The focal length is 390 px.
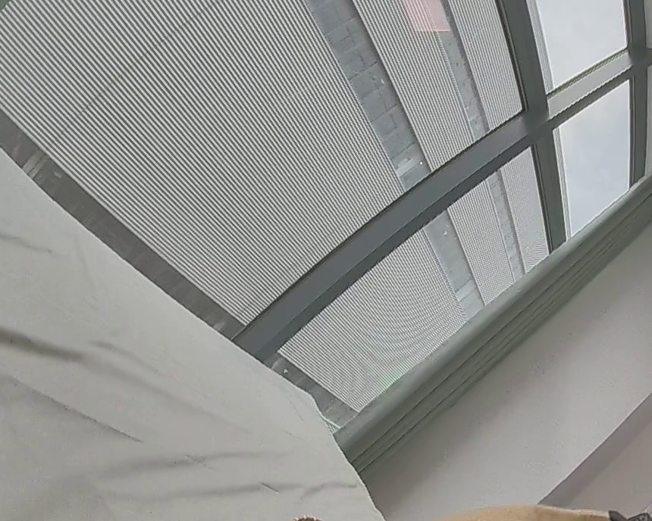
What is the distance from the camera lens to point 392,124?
4.921ft

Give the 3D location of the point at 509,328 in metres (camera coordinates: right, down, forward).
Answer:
(0.994, 0.344, 1.978)

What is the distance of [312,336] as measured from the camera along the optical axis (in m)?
1.645

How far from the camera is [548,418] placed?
175.1cm

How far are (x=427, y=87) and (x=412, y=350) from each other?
1.219 meters

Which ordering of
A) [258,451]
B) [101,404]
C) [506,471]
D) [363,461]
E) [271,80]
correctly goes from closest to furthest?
[101,404] → [258,451] → [271,80] → [506,471] → [363,461]

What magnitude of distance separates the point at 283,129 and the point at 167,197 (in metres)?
0.424

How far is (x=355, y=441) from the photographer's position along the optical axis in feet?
6.002

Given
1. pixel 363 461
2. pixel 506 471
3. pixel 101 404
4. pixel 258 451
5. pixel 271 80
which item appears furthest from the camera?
pixel 363 461

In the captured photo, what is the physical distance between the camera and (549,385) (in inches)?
73.74

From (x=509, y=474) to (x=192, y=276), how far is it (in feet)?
5.779

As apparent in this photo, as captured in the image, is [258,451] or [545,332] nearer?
[258,451]

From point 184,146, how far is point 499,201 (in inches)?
53.05

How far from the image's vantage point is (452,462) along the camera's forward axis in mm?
1865

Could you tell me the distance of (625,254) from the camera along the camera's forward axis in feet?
7.035

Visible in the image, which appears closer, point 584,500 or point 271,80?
point 271,80

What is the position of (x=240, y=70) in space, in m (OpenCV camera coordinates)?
(-0.272, -0.583, 1.211)

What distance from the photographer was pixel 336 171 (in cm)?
149.8

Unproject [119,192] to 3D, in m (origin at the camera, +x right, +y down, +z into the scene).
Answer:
(-0.628, -0.225, 1.199)

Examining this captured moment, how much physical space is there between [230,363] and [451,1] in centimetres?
148.6

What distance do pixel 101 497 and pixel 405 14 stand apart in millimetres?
1553

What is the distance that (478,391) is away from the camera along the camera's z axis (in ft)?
6.800

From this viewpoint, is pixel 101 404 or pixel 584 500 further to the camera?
pixel 584 500
